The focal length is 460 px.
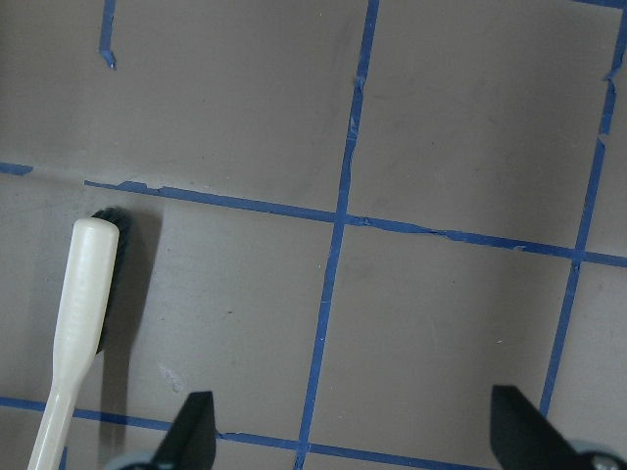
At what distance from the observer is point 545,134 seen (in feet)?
1.430

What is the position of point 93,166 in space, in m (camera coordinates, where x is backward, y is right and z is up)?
(-0.441, -0.215, 0.066)

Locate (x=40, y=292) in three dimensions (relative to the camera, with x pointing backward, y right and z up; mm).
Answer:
(-455, -275, -57)

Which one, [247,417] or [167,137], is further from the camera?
[247,417]

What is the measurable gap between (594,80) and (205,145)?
14.77 inches

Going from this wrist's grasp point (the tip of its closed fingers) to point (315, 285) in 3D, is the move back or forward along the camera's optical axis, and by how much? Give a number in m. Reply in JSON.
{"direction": "forward", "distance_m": 0.293}

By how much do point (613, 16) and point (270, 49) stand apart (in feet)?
1.060

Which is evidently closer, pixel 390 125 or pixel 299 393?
pixel 390 125

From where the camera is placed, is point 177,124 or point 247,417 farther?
point 247,417

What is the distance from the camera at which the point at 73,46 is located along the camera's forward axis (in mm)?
428

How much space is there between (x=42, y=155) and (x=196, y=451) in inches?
16.33

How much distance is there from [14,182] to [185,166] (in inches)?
6.66

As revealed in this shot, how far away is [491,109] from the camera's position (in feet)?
1.422

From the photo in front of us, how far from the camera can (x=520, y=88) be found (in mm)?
431

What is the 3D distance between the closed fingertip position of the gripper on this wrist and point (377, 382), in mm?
322

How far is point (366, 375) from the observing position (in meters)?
0.463

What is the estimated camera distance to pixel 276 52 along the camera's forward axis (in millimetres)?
428

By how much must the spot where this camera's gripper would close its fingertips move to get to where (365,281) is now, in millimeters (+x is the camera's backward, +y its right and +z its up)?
(-292, 38, 11)

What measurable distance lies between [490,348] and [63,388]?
405 mm

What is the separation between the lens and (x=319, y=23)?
16.74 inches

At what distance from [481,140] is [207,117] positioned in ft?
0.864

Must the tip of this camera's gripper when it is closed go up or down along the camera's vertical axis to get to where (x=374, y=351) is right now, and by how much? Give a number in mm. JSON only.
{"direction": "down", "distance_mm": 60}

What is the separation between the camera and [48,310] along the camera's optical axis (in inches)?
17.99

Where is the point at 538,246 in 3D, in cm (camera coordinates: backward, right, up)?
(-44.8, 21.9, -1.1)

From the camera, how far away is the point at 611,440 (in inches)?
18.53
